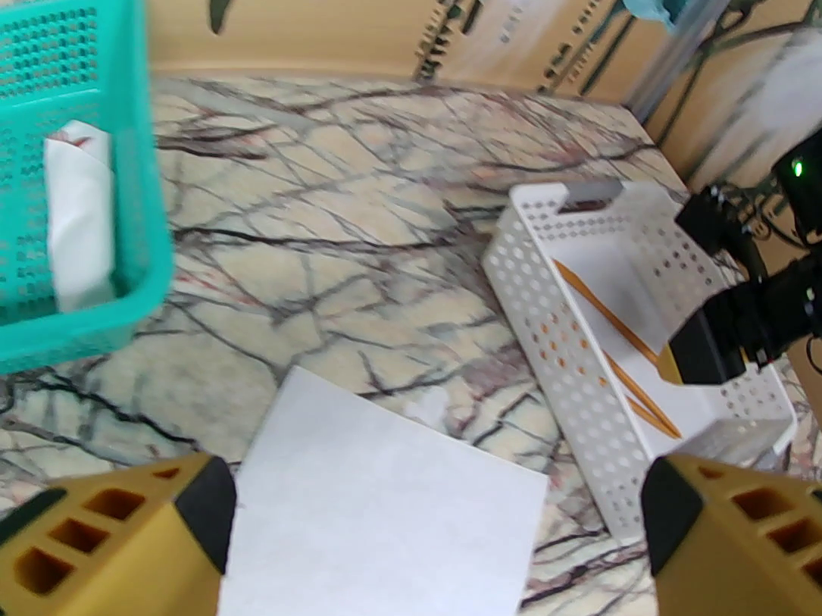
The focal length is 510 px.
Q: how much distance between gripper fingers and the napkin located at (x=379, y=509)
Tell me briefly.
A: I'd put it at 22.9 centimeters.
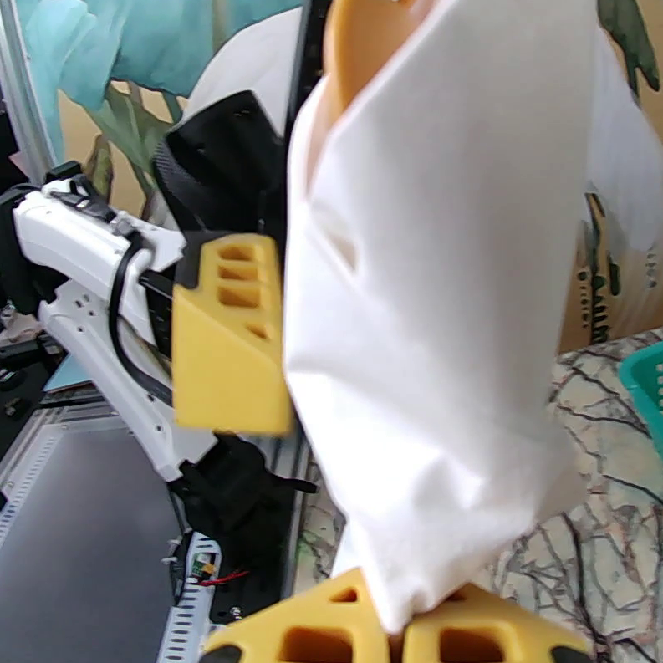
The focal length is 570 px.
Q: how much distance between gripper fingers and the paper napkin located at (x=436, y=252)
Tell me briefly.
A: I'd put it at 5.9 centimeters.
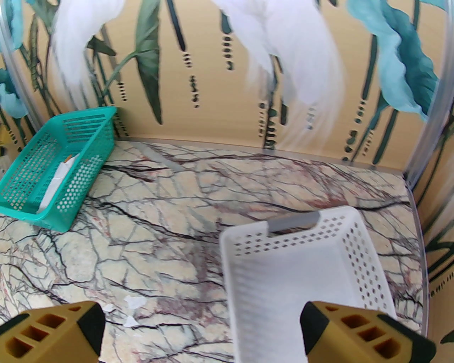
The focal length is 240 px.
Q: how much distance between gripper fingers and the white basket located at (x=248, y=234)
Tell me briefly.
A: I'd put it at 22.5 centimeters.
